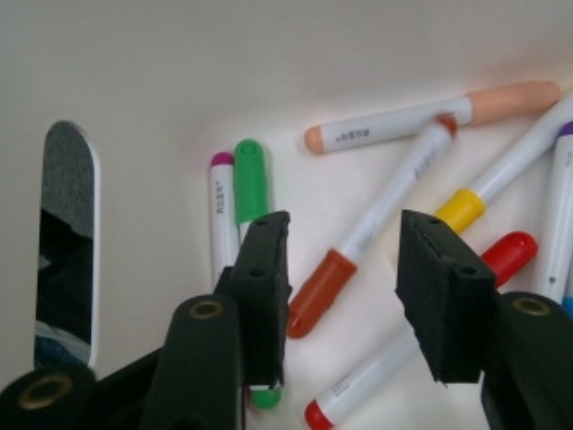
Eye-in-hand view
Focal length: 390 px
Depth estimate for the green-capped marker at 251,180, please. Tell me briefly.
Roughly 199 mm from the viewpoint.
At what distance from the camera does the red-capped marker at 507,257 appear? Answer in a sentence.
I'd say 175 mm.
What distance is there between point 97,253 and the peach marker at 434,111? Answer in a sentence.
I get 170 mm.
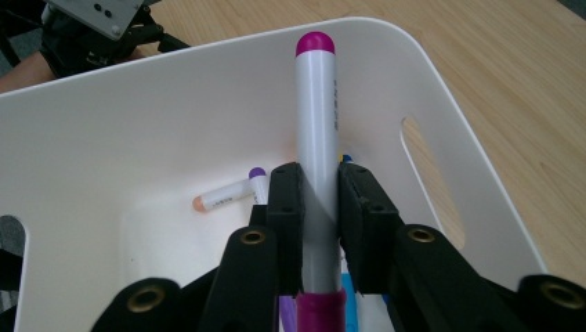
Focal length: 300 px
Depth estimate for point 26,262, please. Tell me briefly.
Roughly 185 mm from the viewpoint.
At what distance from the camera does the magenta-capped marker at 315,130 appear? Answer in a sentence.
I'd say 94 mm.
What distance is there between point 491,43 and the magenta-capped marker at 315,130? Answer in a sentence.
I get 355 mm.
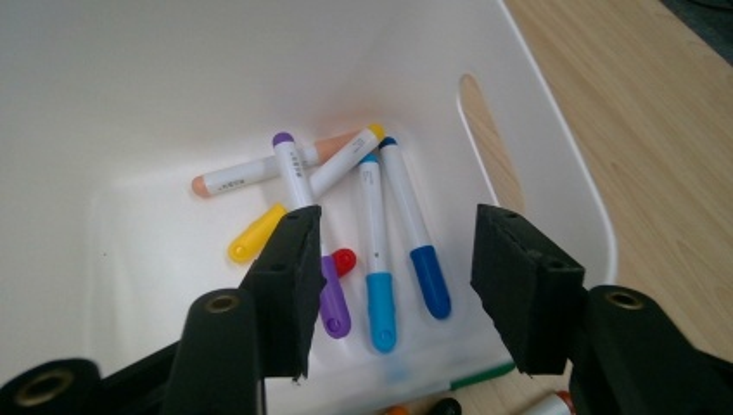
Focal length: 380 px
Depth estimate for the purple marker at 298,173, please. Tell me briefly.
Roughly 251 mm from the viewpoint.
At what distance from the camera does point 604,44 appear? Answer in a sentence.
I'd say 352 mm.
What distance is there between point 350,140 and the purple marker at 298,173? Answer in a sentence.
I get 48 mm.
